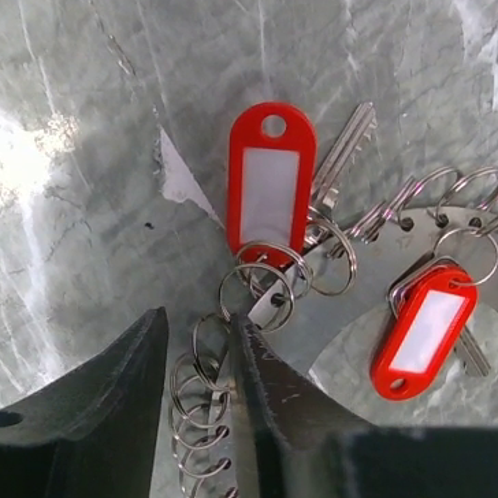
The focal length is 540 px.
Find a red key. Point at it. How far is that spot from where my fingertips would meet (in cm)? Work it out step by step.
Where the fingertips would meet: at (195, 323), depth ≈ 14.9 cm
Red key: at (435, 311), depth ≈ 16.4 cm
Forward = object depth - fingertip depth = 16.4 - 14.9 = 1.5 cm
Right of the fingertips ≈ 7.3 cm
Down from the fingertips ≈ -0.2 cm
Straight-line distance = √(forward² + right² + down²) = √(1.5² + 7.3² + (-0.2)²) = 7.5 cm
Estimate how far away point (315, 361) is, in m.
0.172
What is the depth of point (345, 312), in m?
0.167
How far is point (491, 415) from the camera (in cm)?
19.0
